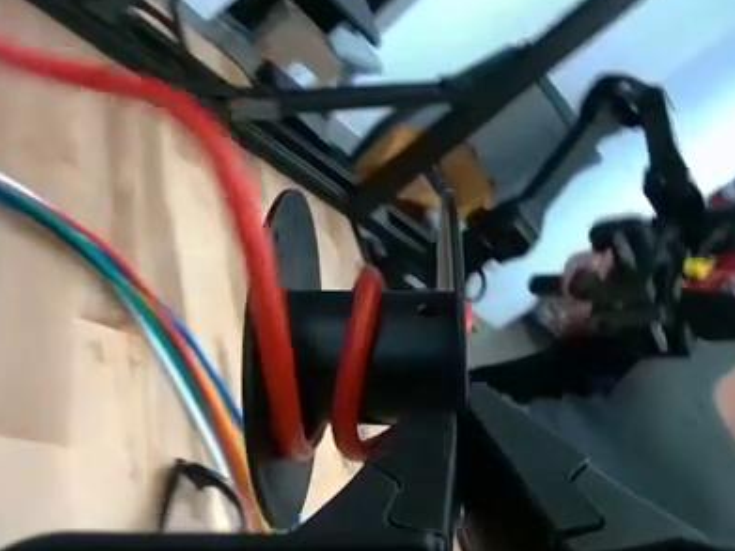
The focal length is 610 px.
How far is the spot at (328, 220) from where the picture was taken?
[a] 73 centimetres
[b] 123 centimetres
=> [a] 73 centimetres
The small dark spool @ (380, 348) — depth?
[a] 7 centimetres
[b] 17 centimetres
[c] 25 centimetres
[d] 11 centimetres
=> [d] 11 centimetres
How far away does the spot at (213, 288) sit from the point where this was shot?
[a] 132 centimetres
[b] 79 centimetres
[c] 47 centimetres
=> [c] 47 centimetres
